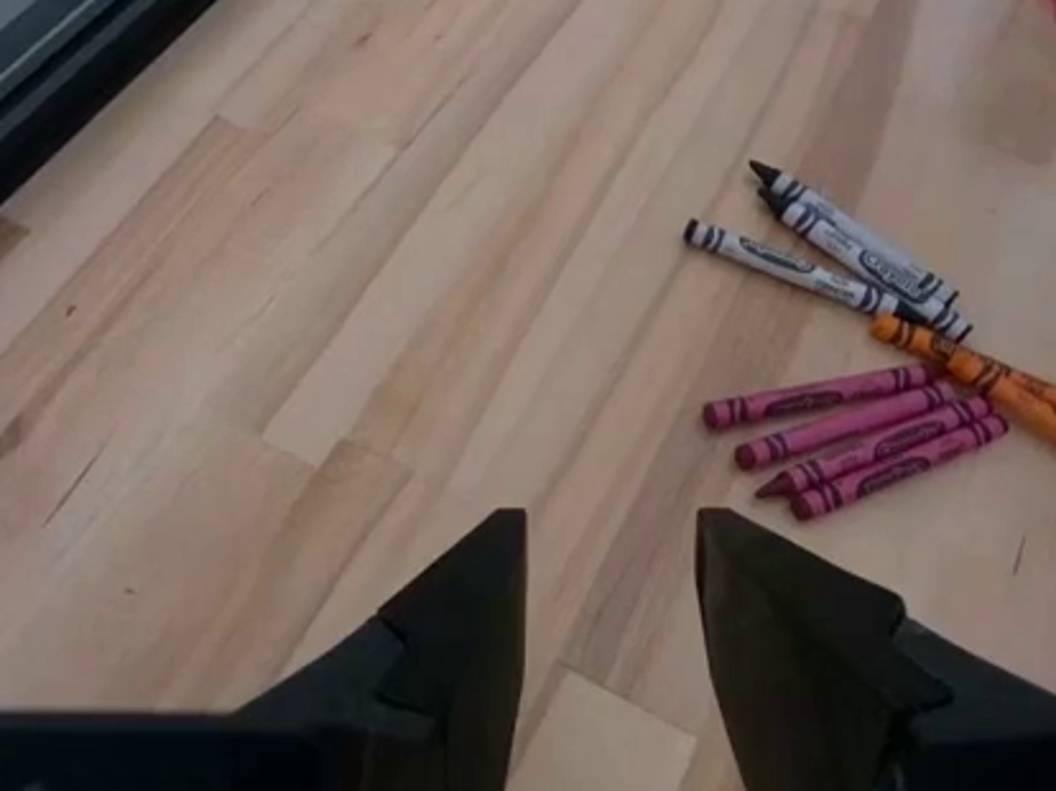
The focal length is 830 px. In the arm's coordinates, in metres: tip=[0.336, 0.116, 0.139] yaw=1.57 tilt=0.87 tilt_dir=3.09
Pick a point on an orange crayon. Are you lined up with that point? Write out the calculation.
Orange crayon: pixel (980, 373)
Going straight down, the gripper lands at: (556, 728)
Error right in the image ≈ 0.145 m
Error up in the image ≈ 0.114 m
Image right, in the arm's axes = (cos(yaw), sin(yaw)) = (cos(1.57), sin(1.57)) = (0.001, 1.000)
Image up, in the arm's axes = (-sin(yaw), cos(yaw)) = (-1.000, 0.001)
Move = error right × image right + error up × image up = 0.145 × (0.001, 1.000) + 0.114 × (-1.000, 0.001) = (-0.114, 0.145) m
Target = tip + move = (0.336, 0.116) + (-0.114, 0.145) = (0.222, 0.261) m
Distance to move = √((-0.114)² + 0.145²) = 0.184 m
Lined up (within 0.02 m)? 0.184 ≥ 0.02, so no
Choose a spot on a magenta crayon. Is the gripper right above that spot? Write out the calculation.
Magenta crayon: pixel (934, 452)
Going straight down, the gripper lands at: (556, 728)
Error right in the image ≈ 0.124 m
Error up in the image ≈ 0.086 m
Image right, in the arm's axes = (cos(yaw), sin(yaw)) = (cos(1.57), sin(1.57)) = (0.001, 1.000)
Image up, in the arm's axes = (-sin(yaw), cos(yaw)) = (-1.000, 0.001)
Move = error right × image right + error up × image up = 0.124 × (0.001, 1.000) + 0.086 × (-1.000, 0.001) = (-0.086, 0.124) m
Target = tip + move = (0.336, 0.116) + (-0.086, 0.124) = (0.250, 0.240) m
Distance to move = √((-0.086)² + 0.124²) = 0.151 m
Lined up (within 0.02 m)? 0.151 ≥ 0.02, so no
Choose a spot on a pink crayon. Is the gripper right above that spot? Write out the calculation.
Pink crayon: pixel (848, 455)
Going straight down, the gripper lands at: (556, 728)
Error right in the image ≈ 0.094 m
Error up in the image ≈ 0.083 m
Image right, in the arm's axes = (cos(yaw), sin(yaw)) = (cos(1.57), sin(1.57)) = (0.001, 1.000)
Image up, in the arm's axes = (-sin(yaw), cos(yaw)) = (-1.000, 0.001)
Move = error right × image right + error up × image up = 0.094 × (0.001, 1.000) + 0.083 × (-1.000, 0.001) = (-0.083, 0.094) m
Target = tip + move = (0.336, 0.116) + (-0.083, 0.094) = (0.253, 0.210) m
Distance to move = √((-0.083)² + 0.094²) = 0.125 m
Lined up (within 0.02 m)? 0.125 ≥ 0.02, so no
